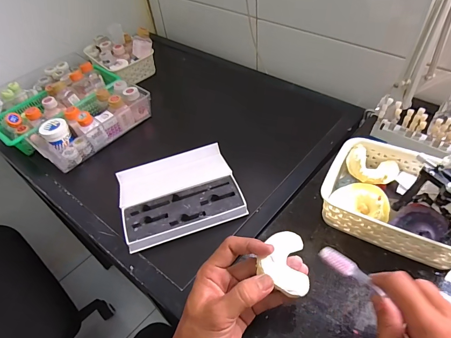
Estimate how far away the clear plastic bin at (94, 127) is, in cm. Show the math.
Opposite edges: (43, 156), (144, 89)
Physical size: about 27.9 cm
Size in pixels = sqrt((144 - 43)^2 + (156 - 89)^2) = 121 px
Focal length: about 310 px
Depth = focal length * physical size / size in pixels = 310 * 27.9 / 121 = 71.5 cm
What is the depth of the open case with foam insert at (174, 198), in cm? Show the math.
Opposite edges: (121, 216), (234, 178)
Physical size: about 23.1 cm
Size in pixels = sqrt((234 - 121)^2 + (216 - 178)^2) = 119 px
Depth = focal length * physical size / size in pixels = 310 * 23.1 / 119 = 60.2 cm
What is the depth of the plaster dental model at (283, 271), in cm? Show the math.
Opposite edges: (288, 231), (288, 296)
Physical size: about 7.2 cm
Size in pixels = 296 - 231 = 65 px
Depth = focal length * physical size / size in pixels = 310 * 7.2 / 65 = 34.3 cm
